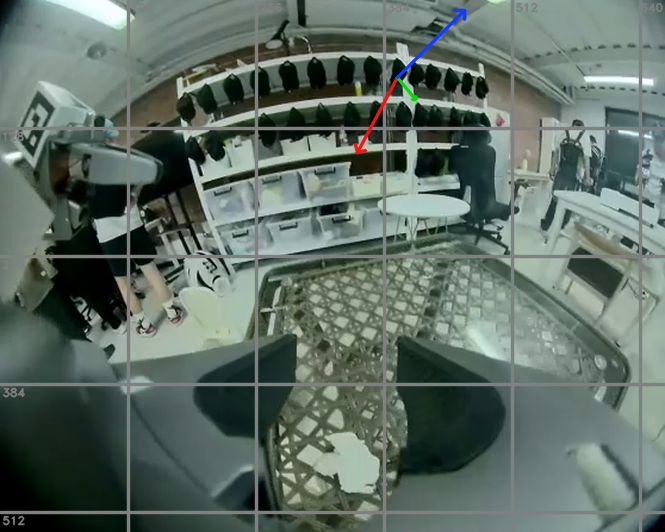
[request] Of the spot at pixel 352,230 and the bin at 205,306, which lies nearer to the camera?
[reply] bin at 205,306
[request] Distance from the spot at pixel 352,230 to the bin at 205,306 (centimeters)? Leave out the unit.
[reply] 136.1
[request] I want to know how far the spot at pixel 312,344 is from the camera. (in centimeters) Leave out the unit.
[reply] 31.2
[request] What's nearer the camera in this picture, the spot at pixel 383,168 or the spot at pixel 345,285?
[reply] spot at pixel 345,285
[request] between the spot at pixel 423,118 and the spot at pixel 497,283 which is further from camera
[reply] spot at pixel 423,118
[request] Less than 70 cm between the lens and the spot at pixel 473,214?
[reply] no
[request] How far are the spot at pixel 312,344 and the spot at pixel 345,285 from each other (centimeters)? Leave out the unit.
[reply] 17.4
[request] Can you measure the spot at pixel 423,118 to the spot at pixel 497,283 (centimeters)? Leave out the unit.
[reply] 161.8
